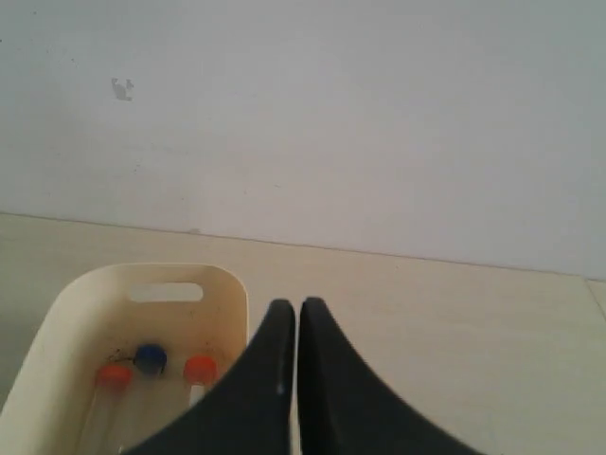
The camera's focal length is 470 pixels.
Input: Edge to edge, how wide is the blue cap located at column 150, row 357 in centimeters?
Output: 3.5 centimeters.
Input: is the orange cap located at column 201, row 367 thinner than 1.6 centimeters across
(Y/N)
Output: N.
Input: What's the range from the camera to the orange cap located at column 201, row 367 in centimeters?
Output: 51.8 centimeters.
